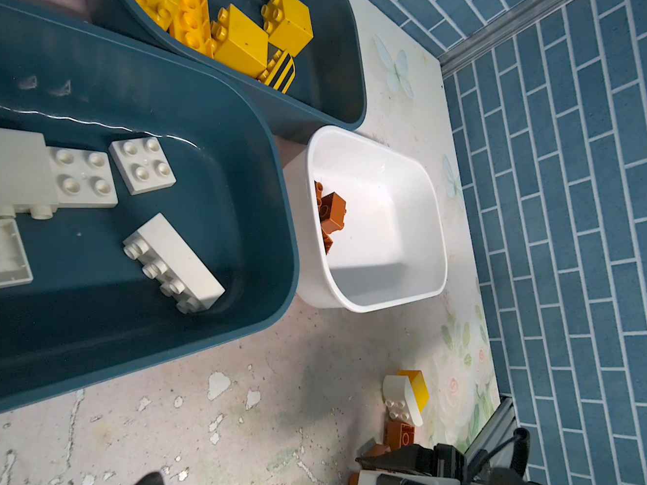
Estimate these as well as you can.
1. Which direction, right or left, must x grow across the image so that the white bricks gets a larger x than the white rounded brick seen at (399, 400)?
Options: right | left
left
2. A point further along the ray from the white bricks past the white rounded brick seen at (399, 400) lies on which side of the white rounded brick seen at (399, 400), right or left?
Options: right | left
right
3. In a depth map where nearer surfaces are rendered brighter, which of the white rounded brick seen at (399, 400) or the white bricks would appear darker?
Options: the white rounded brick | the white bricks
the white rounded brick
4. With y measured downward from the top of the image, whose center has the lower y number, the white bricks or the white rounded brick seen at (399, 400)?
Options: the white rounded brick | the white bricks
the white bricks
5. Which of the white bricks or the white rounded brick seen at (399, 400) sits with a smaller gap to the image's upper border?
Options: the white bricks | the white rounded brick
the white bricks
